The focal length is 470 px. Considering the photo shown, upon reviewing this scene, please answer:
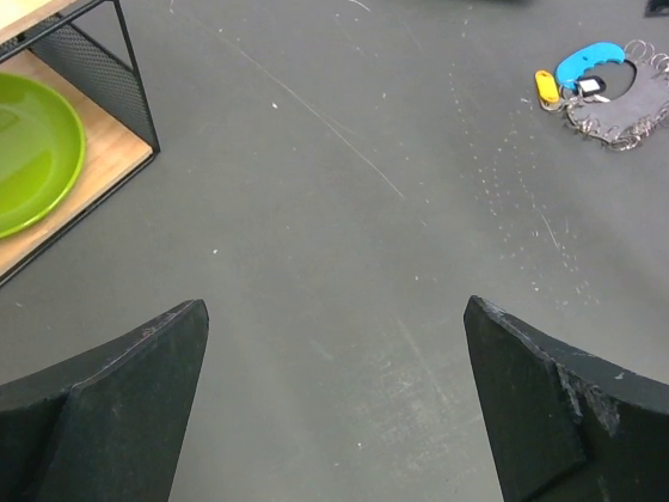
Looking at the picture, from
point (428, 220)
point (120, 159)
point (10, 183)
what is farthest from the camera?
point (428, 220)

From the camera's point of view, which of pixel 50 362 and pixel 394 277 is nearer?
pixel 50 362

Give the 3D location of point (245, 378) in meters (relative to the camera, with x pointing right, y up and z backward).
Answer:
(-0.065, -0.093, -0.341)

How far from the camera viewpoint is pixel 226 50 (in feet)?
1.52

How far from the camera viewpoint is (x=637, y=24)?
0.60m

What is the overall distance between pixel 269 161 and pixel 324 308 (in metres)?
0.14

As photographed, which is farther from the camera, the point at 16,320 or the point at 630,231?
the point at 630,231

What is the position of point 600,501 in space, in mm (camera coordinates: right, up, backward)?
(42, -40, -73)

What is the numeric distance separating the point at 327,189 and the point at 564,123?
28.2 cm

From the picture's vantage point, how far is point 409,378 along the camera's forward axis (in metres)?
0.36

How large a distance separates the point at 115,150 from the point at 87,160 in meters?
0.02

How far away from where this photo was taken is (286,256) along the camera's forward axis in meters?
0.39

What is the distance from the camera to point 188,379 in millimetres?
130

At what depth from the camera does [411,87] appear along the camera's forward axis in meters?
0.49

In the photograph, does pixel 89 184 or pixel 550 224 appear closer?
pixel 89 184

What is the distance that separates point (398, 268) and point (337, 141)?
0.14m

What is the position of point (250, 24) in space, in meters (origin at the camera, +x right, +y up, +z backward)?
(-0.088, 0.236, -0.483)

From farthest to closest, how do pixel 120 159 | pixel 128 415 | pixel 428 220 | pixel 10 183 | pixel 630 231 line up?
1. pixel 630 231
2. pixel 428 220
3. pixel 120 159
4. pixel 10 183
5. pixel 128 415

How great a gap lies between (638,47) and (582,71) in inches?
4.39

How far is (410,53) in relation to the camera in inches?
19.92

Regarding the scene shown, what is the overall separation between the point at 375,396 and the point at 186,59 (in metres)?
0.36

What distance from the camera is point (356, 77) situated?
0.48 meters

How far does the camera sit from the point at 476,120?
0.48 m
